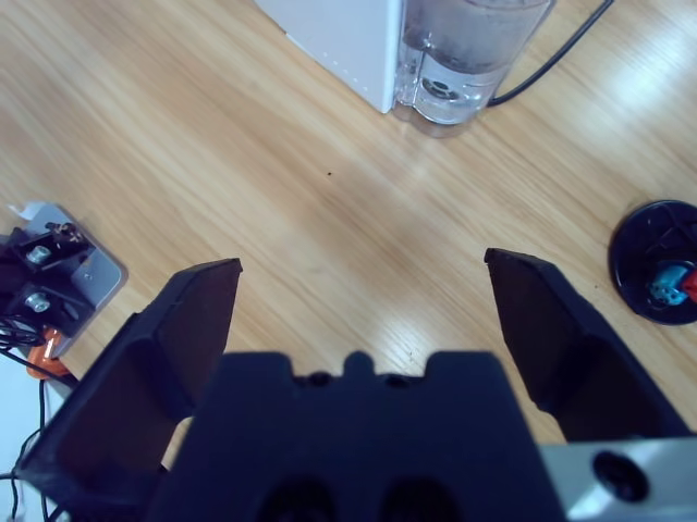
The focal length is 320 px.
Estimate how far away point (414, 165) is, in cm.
30.0
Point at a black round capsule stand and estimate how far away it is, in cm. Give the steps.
Position in the image: (659, 262)
Endpoints: (652, 202), (652, 320)
Apparent size = 320 − 202 = 118 px
True size ≈ 10.3 cm
Distance = focal length × true size / apparent size = 320 × 10.3 / 118 = 27.9 cm
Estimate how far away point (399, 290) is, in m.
0.295
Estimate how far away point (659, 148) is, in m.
0.291
